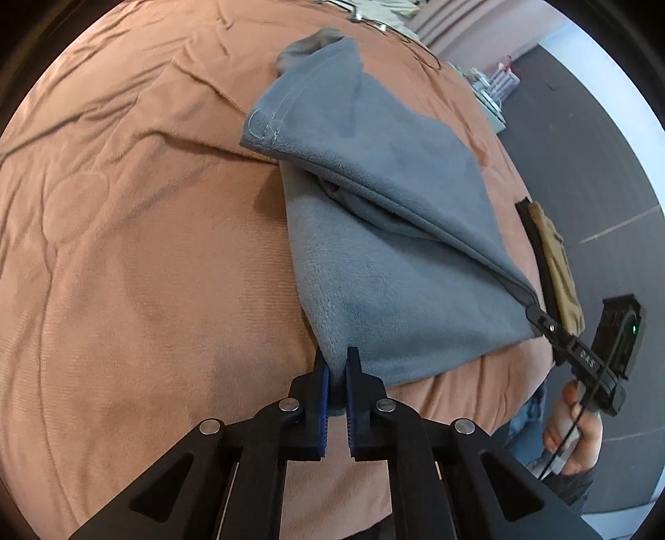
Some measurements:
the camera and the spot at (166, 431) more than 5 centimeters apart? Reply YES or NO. YES
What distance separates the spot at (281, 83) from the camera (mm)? approx. 116 millimeters
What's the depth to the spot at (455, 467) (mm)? approx. 51 millimeters
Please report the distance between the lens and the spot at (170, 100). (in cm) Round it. approx. 13 centimeters
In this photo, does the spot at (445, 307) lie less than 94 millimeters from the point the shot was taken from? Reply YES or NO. NO
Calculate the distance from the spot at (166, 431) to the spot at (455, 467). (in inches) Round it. approx. 5 inches
